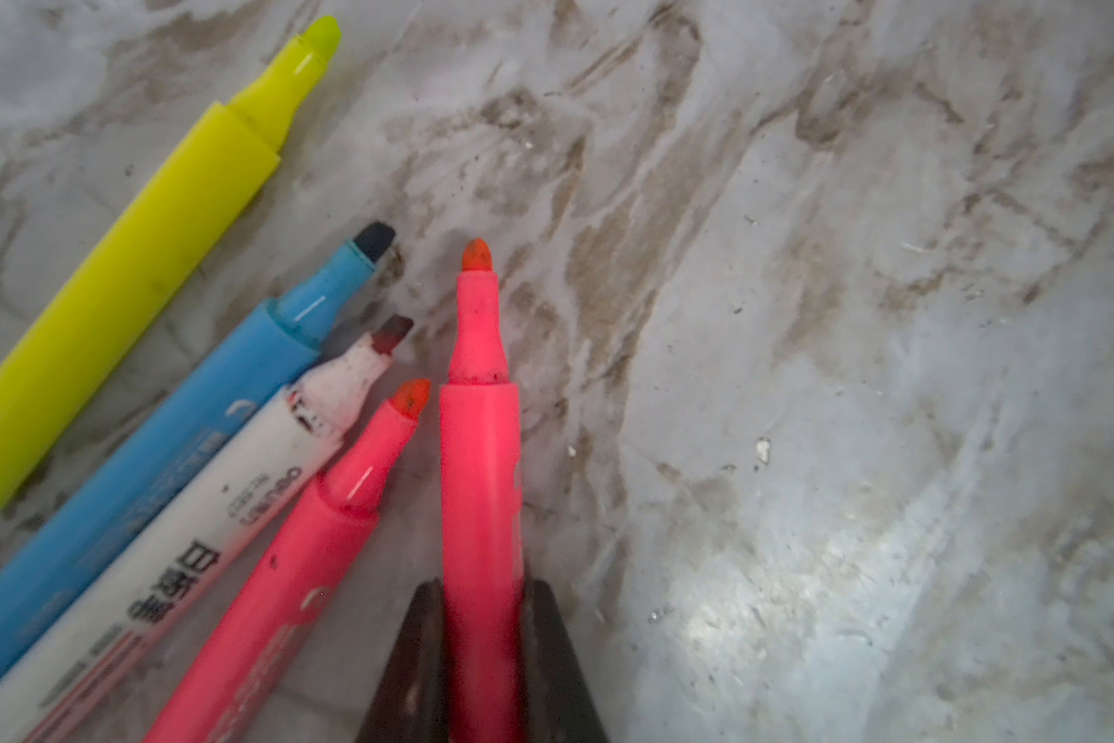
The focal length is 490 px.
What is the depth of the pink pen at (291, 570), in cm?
9.0
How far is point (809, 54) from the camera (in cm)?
9.7
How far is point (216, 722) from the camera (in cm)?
9.0
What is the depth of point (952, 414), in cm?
9.2
